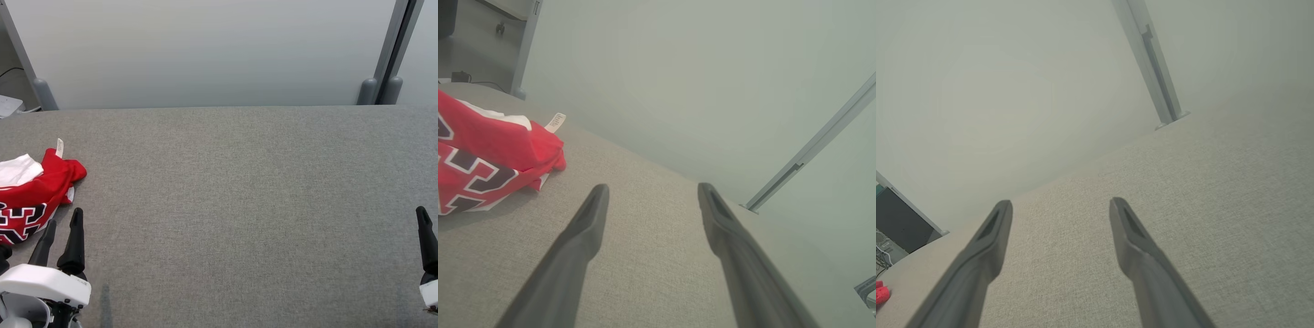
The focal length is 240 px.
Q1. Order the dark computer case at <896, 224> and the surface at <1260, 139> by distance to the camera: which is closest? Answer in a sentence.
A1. Pretty sure it's the surface at <1260, 139>.

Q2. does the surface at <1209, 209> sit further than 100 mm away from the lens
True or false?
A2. true

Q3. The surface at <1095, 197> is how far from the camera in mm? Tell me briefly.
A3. Depth: 373 mm.

